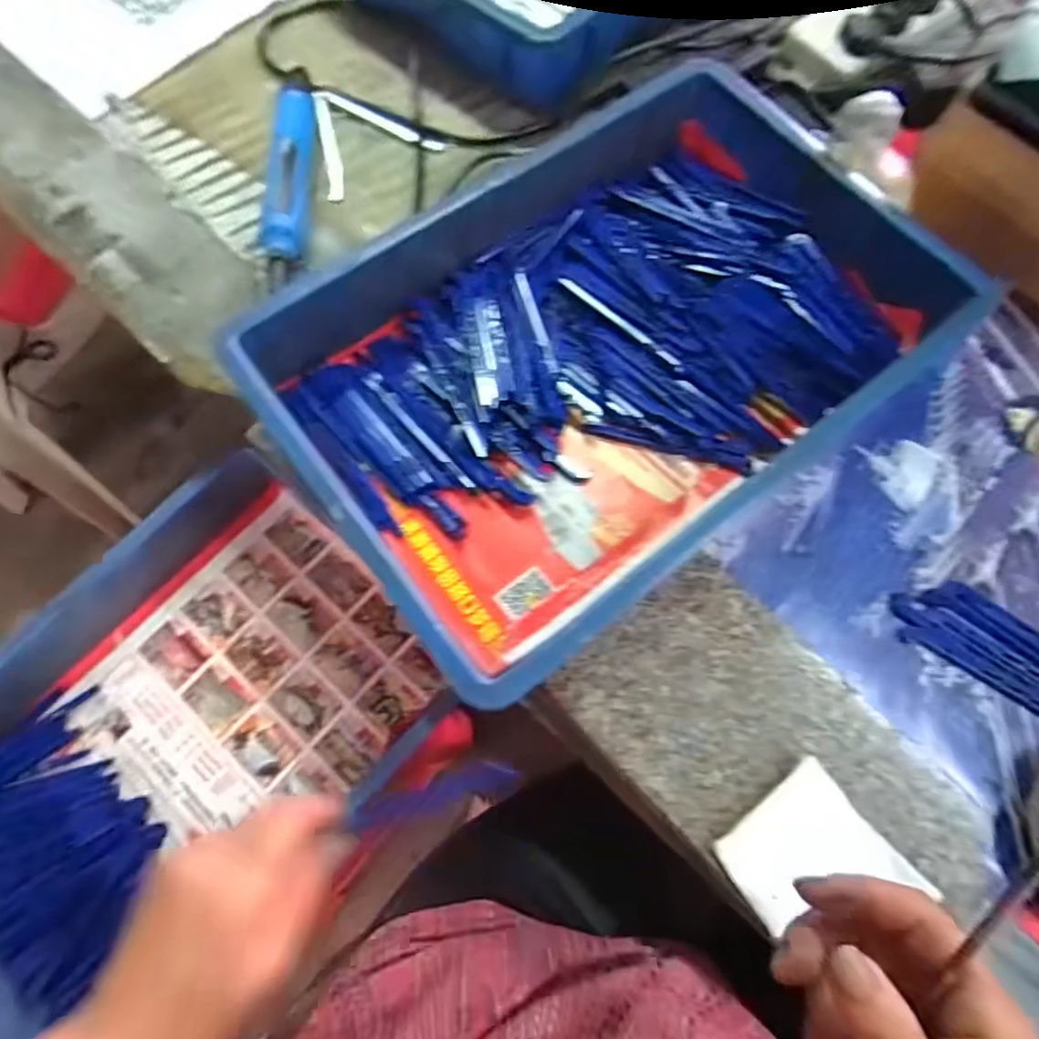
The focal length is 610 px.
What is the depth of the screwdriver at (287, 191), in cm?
49.8
